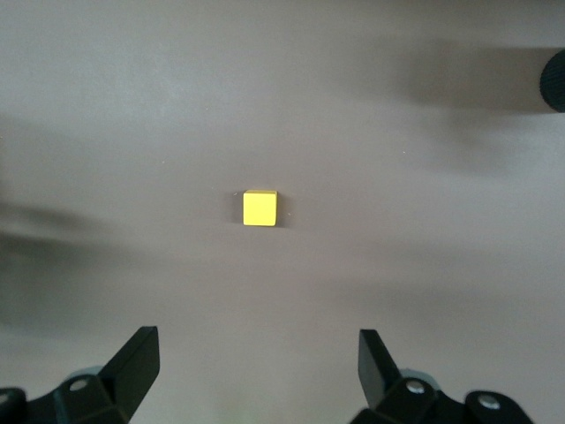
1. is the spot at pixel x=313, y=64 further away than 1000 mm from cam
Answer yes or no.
no
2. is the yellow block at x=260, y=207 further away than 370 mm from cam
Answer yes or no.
yes
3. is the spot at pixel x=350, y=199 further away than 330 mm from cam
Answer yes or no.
yes
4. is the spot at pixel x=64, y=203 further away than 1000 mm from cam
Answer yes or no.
no
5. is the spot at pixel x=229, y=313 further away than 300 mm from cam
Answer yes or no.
yes
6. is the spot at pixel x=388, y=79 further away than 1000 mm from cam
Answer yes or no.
no
